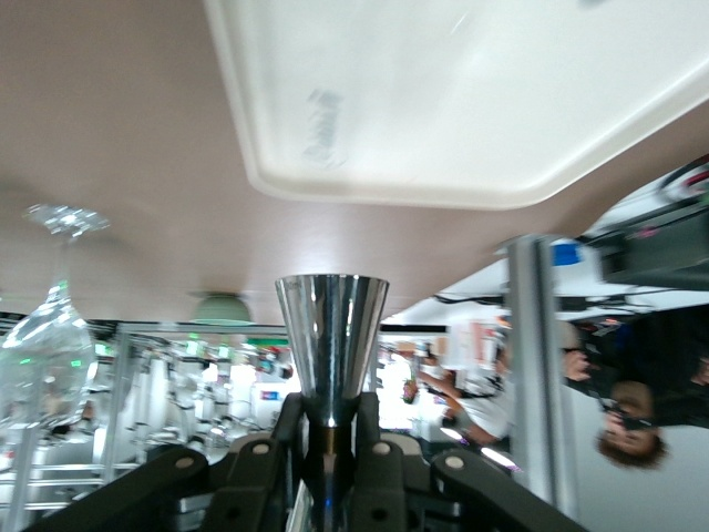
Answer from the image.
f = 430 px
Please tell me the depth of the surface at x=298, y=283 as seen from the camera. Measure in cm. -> 14.0
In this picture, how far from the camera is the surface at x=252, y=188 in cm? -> 35.2
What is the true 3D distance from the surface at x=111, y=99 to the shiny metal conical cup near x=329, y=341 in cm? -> 19.5
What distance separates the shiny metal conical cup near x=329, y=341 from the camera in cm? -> 13.8
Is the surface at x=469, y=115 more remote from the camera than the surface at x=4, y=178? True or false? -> False.
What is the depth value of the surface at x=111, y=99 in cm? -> 23.2
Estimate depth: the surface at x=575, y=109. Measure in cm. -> 23.3
